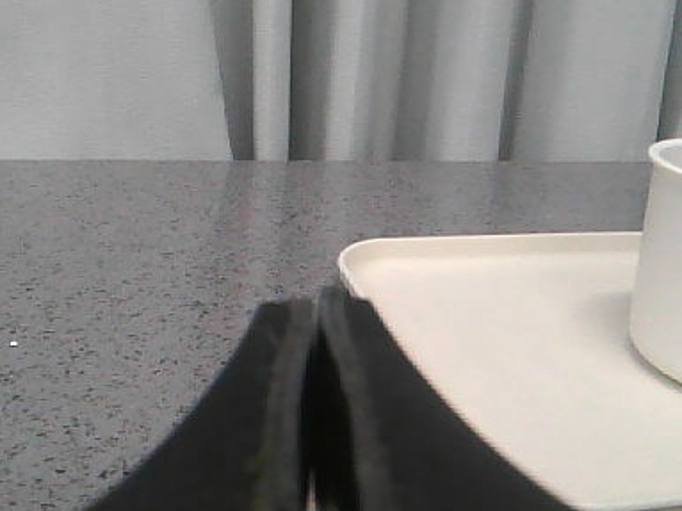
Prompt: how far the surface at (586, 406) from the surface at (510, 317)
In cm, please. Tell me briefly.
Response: 7.6 cm or so.

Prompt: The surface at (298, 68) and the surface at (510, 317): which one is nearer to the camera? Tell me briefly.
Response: the surface at (510, 317)

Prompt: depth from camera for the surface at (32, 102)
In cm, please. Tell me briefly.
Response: 59.3 cm from the camera.

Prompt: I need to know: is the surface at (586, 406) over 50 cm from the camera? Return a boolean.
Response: false

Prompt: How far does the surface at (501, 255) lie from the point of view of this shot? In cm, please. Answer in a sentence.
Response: That's 48.0 cm.

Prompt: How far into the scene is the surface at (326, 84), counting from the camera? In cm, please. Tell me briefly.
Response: 66.1 cm or so.

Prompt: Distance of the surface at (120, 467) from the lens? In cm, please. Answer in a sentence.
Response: The depth is 28.9 cm.

